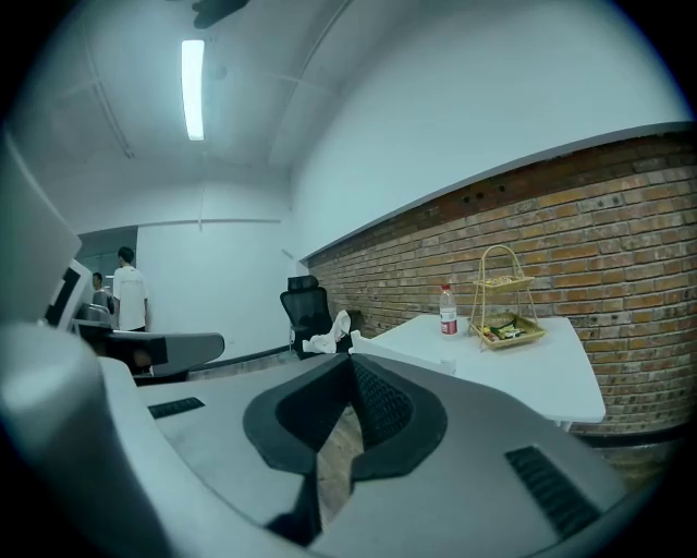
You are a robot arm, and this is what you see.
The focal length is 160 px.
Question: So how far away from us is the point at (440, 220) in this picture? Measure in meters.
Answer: 0.859 meters.

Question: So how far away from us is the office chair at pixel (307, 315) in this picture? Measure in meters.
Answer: 1.601 meters.

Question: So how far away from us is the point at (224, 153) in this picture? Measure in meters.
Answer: 1.828 meters.

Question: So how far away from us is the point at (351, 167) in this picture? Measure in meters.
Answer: 1.252 meters.

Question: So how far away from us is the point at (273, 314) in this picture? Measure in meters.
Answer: 2.341 meters.

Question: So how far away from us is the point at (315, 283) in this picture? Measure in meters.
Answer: 1.787 meters.

